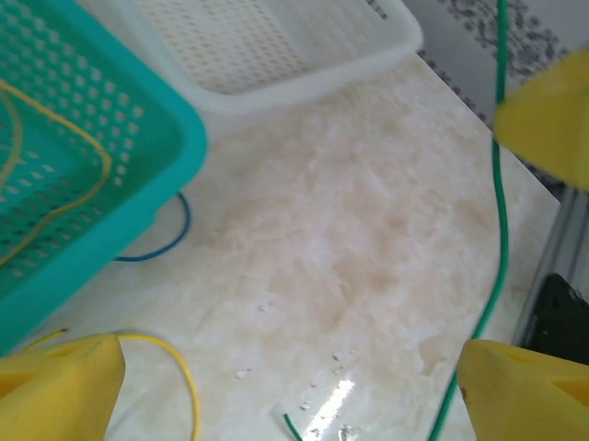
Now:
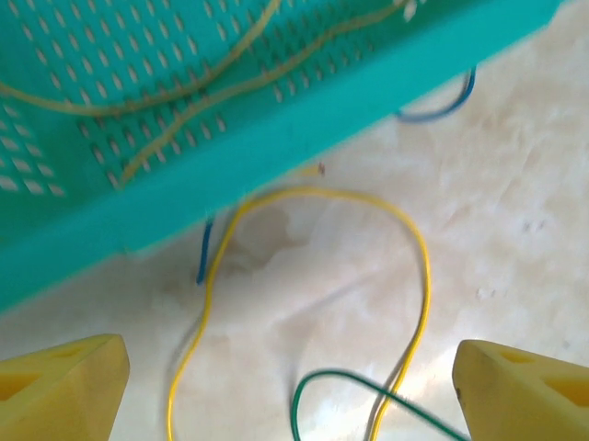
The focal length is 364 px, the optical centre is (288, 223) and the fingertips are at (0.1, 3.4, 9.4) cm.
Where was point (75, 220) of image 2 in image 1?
out of view
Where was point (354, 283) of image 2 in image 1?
[127, 412]
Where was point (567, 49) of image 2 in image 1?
[254, 171]
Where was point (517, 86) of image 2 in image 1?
[226, 208]
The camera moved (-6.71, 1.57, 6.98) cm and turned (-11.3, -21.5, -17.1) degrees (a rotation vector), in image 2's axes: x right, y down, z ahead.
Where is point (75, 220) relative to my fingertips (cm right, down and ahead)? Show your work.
Match in image 1: out of view, so can't triangulate
Depth ≈ 8.1 cm
Right of the camera = (x − centre x) × depth ÷ focal length = (75 − 288) × 8.1 ÷ 364 = -4.7 cm
Down from the camera = (y − centre y) × depth ÷ focal length = (220 − 223) × 8.1 ÷ 364 = -0.1 cm
From the fingertips = (right, down, depth) − fingertips = (-4.7, -0.1, 8.1) − (0.1, 3.4, 9.4) = (-4.8, -3.5, -1.3) cm
Would the fingertips close on that exact spot? no
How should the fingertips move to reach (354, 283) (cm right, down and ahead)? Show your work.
Match in image 1: (127, 412)
Lens distortion: small
Without the rotation = (127, 412) rotated by (11.3, 21.5, 17.1) degrees = (247, 288)
Shift in x = 247 − 354 = -107 px
Pixels from centre = 247 − 288 = -41 px
Depth = (focal length × move right − pixels from centre × move ahead) ÷ shift = (364 × (-6.71) − (-41) × 6.98) ÷ (-107) = (-2442.44 − (-286.18)) ÷ (-107) = -2156.26 ÷ (-107) = 20.2 cm
Right of the camera = (x − centre x) × depth ÷ focal length = (354 − 288) × 20.2 ÷ 364 = 3.7 cm
Down from the camera = (y − centre y) × depth ÷ focal length = (283 − 223) × 20.2 ÷ 364 = 3.3 cm
From the fingertips = (right, down, depth) − fingertips = (3.7, 3.3, 20.2) − (0.1, 3.4, 9.4) = (3.6, -0.1, 10.8) cm
Would the fingertips close on that exact spot? no
